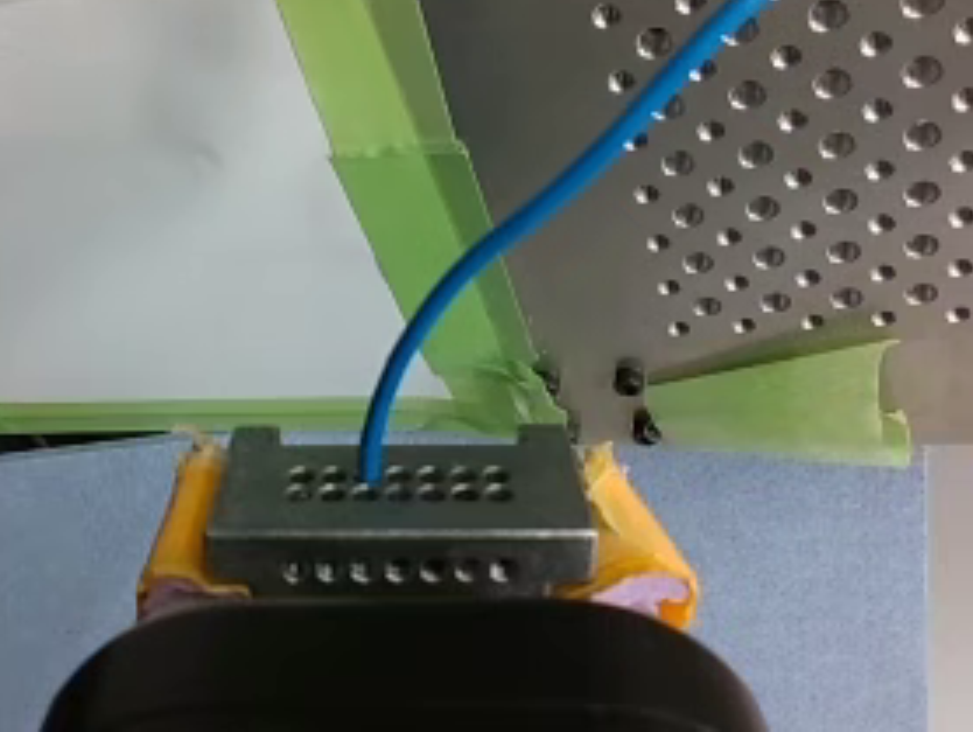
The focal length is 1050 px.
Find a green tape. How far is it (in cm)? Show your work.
Position in the image: (792, 408)
Edge pixels: (649, 404), (880, 404)
Size in pixels = 880 - 649 = 231 px
True size: about 7.5 cm
Depth = focal length * true size / size in pixels = 1050 * 7.5 / 231 = 34.1 cm
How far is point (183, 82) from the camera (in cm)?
31.9
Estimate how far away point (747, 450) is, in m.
0.377
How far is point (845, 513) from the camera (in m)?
0.456
